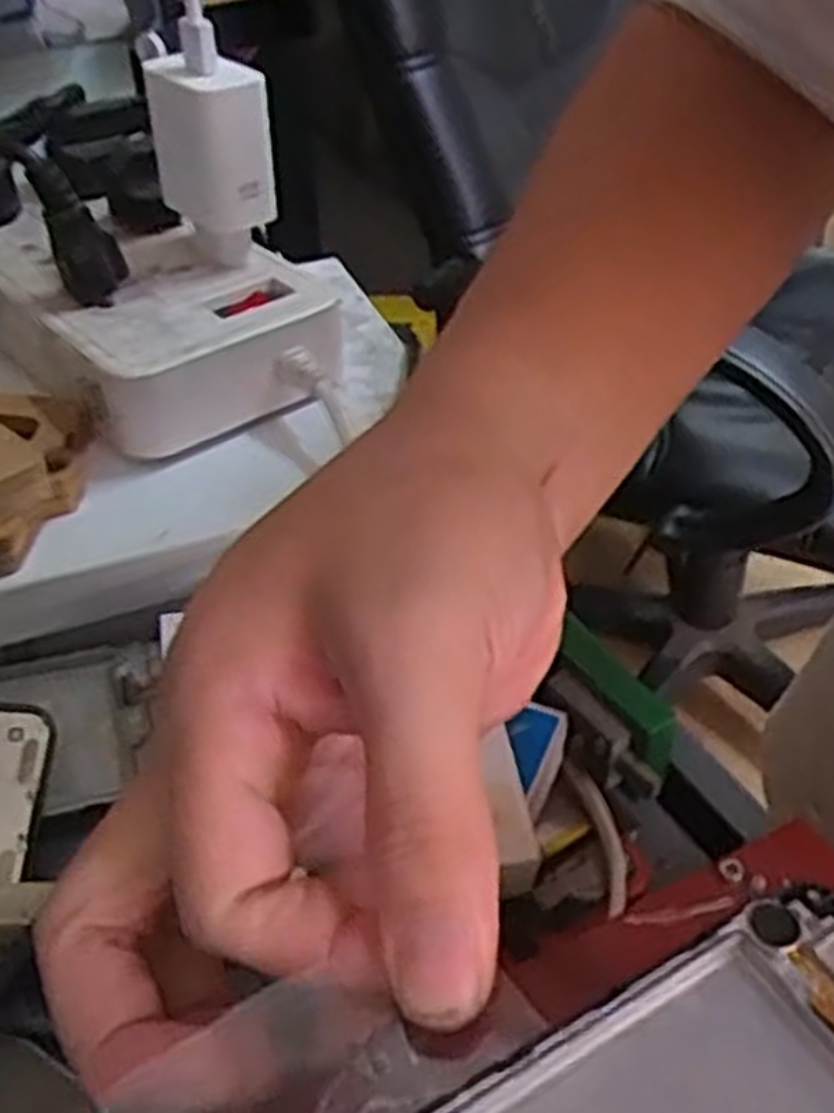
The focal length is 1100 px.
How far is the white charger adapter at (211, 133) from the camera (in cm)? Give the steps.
Opposite edges: (218, 56), (235, 233)
Physical size: about 7.0 cm
Apparent size = sqrt((235 - 218)^2 + (233 - 56)^2) = 178 px
Depth = focal length * physical size / apparent size = 1100 * 7.0 / 178 = 43.3 cm
